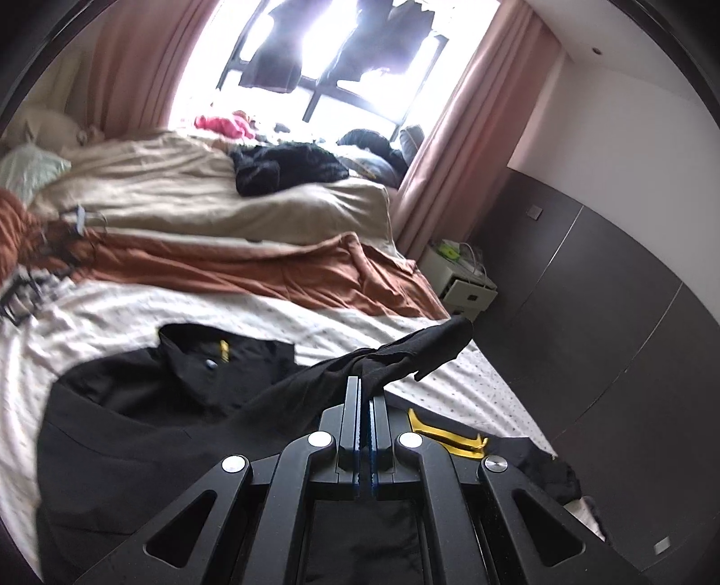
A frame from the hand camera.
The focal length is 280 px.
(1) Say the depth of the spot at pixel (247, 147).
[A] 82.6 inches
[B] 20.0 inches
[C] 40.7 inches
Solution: C
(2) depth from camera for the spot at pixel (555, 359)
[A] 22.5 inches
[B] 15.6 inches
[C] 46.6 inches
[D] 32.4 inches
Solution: C
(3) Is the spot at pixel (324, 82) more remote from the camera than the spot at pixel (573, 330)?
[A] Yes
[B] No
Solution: A
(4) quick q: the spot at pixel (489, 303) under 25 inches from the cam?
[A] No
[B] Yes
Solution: A
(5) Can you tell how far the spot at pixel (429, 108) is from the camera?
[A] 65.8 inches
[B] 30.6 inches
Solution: A
